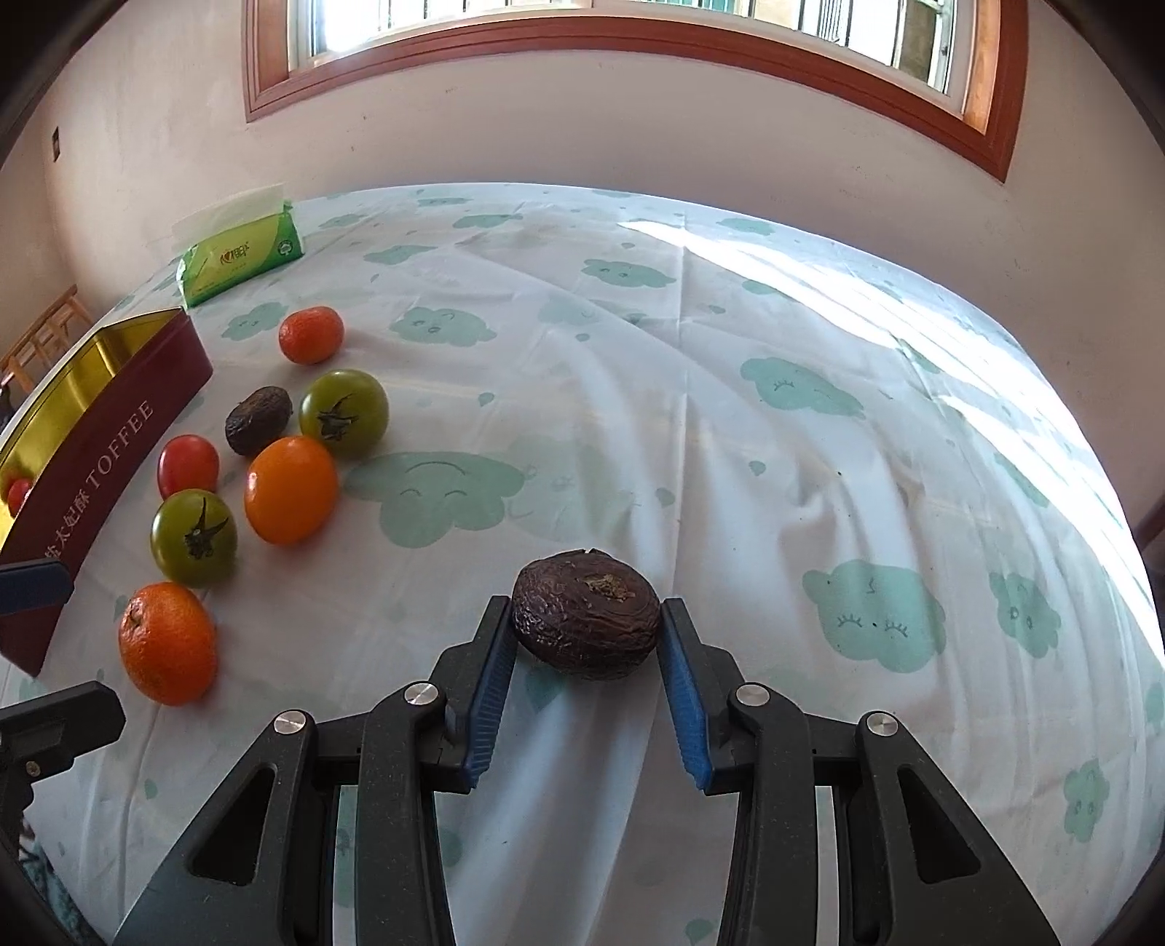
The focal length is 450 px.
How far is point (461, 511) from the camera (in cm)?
15.3
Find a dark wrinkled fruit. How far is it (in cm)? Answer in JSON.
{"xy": [585, 624], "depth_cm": 10.3}
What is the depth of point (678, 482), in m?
0.17
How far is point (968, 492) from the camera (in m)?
0.17
